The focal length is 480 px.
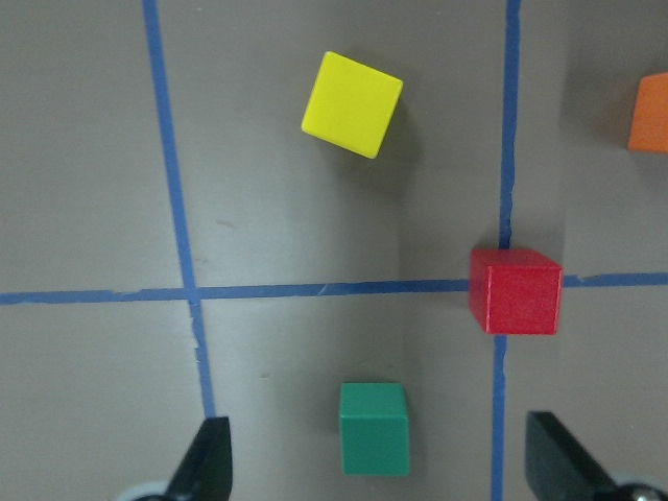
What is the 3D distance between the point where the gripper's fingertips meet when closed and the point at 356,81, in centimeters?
20.6

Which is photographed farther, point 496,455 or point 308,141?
point 496,455

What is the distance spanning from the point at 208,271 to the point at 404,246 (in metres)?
0.153

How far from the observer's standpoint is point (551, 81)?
332mm

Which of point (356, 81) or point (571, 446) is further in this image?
point (356, 81)

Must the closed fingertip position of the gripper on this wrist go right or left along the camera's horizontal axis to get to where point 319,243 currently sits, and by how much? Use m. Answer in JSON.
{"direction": "left", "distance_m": 0.025}

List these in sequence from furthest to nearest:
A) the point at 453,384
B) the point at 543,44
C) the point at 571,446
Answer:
the point at 453,384 → the point at 543,44 → the point at 571,446

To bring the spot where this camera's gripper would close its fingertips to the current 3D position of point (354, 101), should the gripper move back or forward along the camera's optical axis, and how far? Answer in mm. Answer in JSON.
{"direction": "forward", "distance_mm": 133}

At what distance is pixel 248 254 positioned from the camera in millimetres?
372

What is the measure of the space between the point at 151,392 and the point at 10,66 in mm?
270

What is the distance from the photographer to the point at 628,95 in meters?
0.331

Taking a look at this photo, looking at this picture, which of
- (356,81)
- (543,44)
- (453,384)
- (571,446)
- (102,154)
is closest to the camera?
(571,446)

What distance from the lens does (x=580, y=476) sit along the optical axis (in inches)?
4.34

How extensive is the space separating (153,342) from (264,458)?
5.40 inches

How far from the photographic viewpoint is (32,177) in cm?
36.4

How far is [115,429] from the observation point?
0.416 m

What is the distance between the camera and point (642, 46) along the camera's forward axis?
1.060 feet

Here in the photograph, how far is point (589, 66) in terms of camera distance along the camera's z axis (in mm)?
328

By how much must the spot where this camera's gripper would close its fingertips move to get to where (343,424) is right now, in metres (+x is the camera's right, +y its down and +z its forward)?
(-0.007, 0.067, 0.189)

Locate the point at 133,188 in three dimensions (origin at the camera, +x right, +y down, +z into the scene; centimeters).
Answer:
(-15.3, -4.8, 36.3)

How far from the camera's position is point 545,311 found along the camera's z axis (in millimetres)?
322

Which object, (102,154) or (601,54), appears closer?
(601,54)

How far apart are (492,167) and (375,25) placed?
128 millimetres

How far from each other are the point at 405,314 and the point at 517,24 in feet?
0.719

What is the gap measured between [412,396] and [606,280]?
0.572 feet

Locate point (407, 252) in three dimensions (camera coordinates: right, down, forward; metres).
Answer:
(0.054, 0.000, 0.366)

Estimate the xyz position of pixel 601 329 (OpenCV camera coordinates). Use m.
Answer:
(0.205, 0.060, 0.375)
